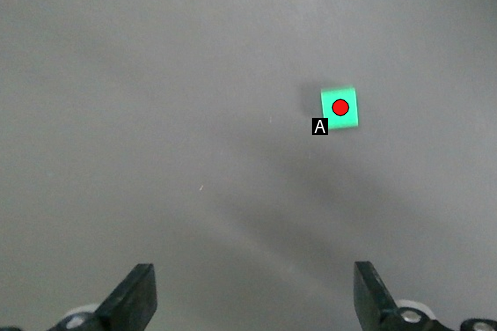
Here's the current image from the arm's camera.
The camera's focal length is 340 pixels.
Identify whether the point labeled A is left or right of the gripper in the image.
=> right
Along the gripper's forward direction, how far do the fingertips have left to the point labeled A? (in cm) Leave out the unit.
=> 21.7
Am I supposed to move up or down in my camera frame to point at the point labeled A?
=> up
